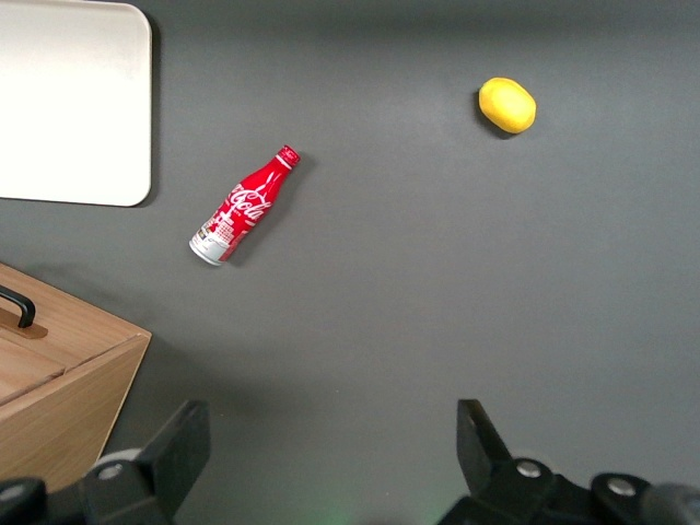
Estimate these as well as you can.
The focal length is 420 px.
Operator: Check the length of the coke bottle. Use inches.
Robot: 7.4in
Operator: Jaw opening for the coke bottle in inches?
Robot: 2.0in
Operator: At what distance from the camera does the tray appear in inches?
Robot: 22.8in
